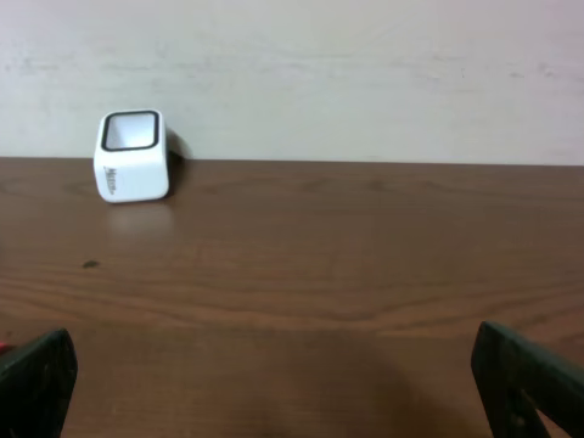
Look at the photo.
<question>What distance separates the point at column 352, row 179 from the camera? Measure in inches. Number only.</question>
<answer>22.0</answer>
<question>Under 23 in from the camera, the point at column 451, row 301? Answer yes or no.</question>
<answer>yes</answer>
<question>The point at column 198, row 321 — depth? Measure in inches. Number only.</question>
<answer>12.8</answer>
